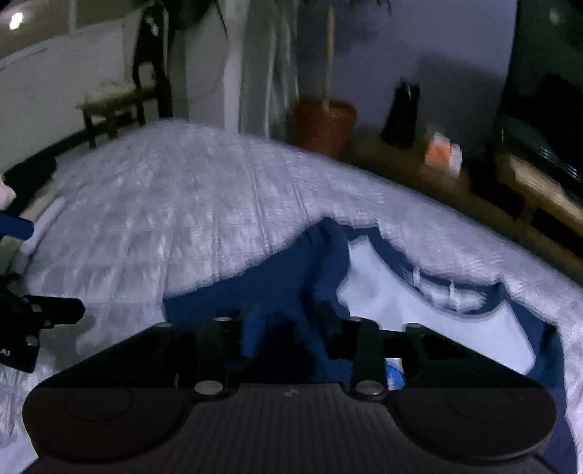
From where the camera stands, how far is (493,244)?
275 millimetres

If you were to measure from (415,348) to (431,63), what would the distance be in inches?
42.09

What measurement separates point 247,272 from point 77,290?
0.480 feet

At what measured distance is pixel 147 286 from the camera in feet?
0.60

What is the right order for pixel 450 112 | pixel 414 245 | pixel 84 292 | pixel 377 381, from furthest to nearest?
pixel 450 112, pixel 414 245, pixel 84 292, pixel 377 381

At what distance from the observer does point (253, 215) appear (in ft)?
0.84

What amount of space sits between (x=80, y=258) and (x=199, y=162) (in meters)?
0.20

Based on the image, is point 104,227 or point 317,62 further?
point 317,62

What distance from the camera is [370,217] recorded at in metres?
0.28

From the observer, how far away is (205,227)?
237 mm

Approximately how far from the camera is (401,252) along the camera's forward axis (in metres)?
0.24

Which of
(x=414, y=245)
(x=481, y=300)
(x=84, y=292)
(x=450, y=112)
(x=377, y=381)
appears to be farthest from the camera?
(x=450, y=112)

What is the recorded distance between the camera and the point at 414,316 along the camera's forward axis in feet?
0.63

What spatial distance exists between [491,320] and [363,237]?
15.0cm

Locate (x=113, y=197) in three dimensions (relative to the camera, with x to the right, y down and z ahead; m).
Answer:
(-0.206, -0.056, 0.260)

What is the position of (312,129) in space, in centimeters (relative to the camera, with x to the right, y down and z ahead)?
(5.7, -32.8, 71.5)

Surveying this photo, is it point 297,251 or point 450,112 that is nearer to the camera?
point 297,251

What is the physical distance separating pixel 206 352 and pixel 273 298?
0.10 metres

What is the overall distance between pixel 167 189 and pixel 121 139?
24.7cm

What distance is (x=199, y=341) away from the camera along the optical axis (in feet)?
0.24

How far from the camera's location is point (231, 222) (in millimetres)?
245

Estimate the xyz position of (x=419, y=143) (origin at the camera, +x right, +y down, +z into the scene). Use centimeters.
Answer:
(47.4, -38.1, 87.2)

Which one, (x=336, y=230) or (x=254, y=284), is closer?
(x=254, y=284)
